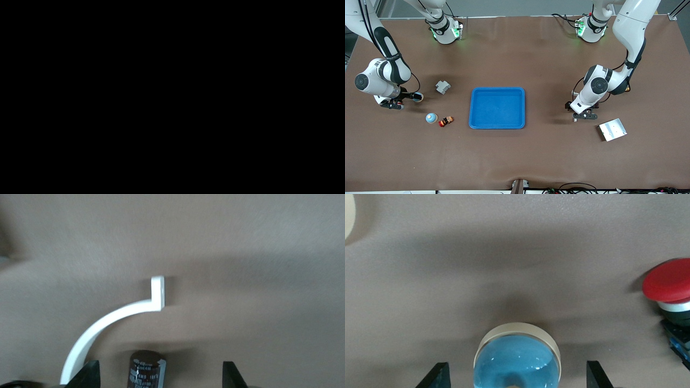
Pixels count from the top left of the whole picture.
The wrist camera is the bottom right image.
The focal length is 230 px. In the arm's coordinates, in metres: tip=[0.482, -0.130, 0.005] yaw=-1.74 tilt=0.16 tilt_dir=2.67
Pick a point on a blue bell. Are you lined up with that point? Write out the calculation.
Blue bell: at (517, 379)
Where the gripper would land: (518, 366)
Gap right in the image ≈ 0.002 m
Gap up in the image ≈ 0.004 m
Image right, in the arm's axes = (cos(yaw), sin(yaw)) = (cos(-1.74), sin(-1.74)) = (-0.168, -0.986)
Image up, in the arm's axes = (-sin(yaw), cos(yaw)) = (0.986, -0.168)
Move = gap right × image right + gap up × image up = 0.002 × (-0.168, -0.986) + 0.004 × (0.986, -0.168) = (0.004, -0.003) m
Target = tip + move = (0.482, -0.130) + (0.004, -0.003) = (0.486, -0.133) m
Distance to move = √(0.004² + (-0.003)²) = 0.005 m
Lined up (within 0.02 m)? 0.005 < 0.02, so yes
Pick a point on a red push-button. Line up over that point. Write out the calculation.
Red push-button: at (684, 292)
Where the gripper would land: (518, 366)
Gap right in the image ≈ 0.094 m
Gap up in the image ≈ 0.062 m
Image right, in the arm's axes = (cos(yaw), sin(yaw)) = (cos(-1.74), sin(-1.74)) = (-0.168, -0.986)
Image up, in the arm's axes = (-sin(yaw), cos(yaw)) = (0.986, -0.168)
Move = gap right × image right + gap up × image up = 0.094 × (-0.168, -0.986) + 0.062 × (0.986, -0.168) = (0.045, -0.103) m
Target = tip + move = (0.482, -0.130) + (0.045, -0.103) = (0.527, -0.233) m
Distance to move = √(0.045² + (-0.103)²) = 0.112 m
Lined up to begin with (within 0.02 m)? 0.112 ≥ 0.02, so no
